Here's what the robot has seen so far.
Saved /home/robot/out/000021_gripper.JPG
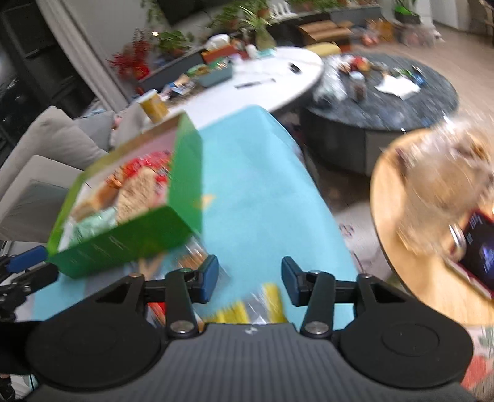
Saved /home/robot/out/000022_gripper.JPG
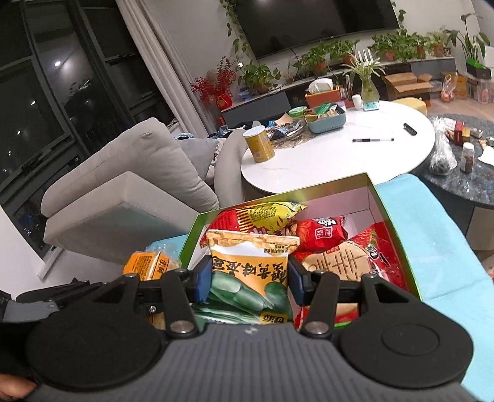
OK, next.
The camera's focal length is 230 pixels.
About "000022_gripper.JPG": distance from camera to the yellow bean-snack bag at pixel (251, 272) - 129 mm
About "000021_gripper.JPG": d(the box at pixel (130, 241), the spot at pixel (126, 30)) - 2442 mm
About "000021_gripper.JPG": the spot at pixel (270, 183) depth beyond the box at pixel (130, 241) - 39 mm
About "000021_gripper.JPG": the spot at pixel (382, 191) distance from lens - 311 mm
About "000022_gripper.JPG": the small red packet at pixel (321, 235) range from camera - 252 mm
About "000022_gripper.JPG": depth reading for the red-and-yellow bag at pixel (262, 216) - 267 mm
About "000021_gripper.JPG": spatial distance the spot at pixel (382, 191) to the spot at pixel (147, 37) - 2390 mm
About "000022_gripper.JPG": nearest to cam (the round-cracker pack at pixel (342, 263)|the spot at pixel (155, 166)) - the round-cracker pack at pixel (342, 263)
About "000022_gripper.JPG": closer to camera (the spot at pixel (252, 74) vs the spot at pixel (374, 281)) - the spot at pixel (374, 281)
